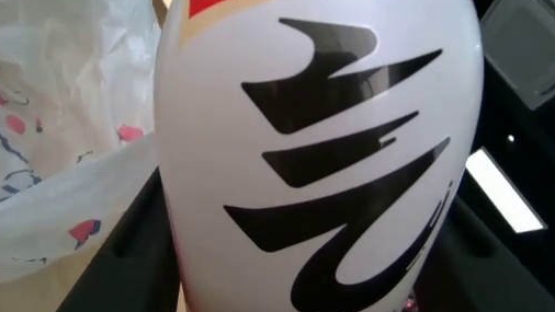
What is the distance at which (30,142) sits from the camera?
10.68 inches

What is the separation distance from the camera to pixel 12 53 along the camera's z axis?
0.29 meters

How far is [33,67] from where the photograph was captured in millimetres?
303

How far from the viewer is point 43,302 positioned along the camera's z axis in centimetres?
20.9

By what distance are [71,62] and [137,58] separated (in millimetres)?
58

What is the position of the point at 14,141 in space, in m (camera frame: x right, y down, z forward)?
(-0.192, -0.010, 0.256)

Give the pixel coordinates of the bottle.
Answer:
(321, 156)

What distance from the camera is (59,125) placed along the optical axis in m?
0.30

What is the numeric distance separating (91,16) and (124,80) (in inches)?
2.40

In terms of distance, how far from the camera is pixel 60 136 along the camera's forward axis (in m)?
0.30

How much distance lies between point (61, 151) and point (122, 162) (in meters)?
0.17

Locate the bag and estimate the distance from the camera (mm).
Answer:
[14,133], 261 mm

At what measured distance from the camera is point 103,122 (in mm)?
308

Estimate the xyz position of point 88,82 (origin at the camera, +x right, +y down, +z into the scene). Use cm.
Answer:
(-16.7, -6.5, 31.4)

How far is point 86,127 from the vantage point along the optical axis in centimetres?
30.9
